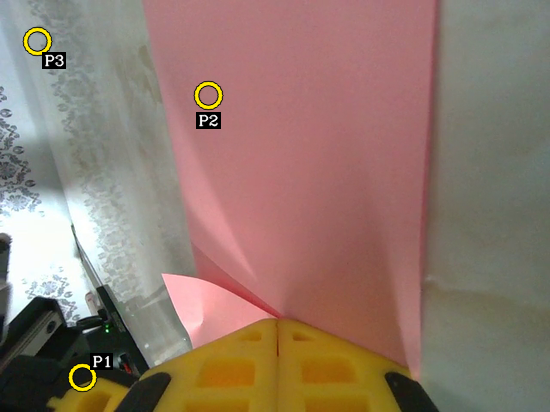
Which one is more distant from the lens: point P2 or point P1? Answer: Point P1 is more distant.
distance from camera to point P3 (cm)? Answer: I'd say 49.4 cm.
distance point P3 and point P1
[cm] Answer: Approximately 55.0 cm.
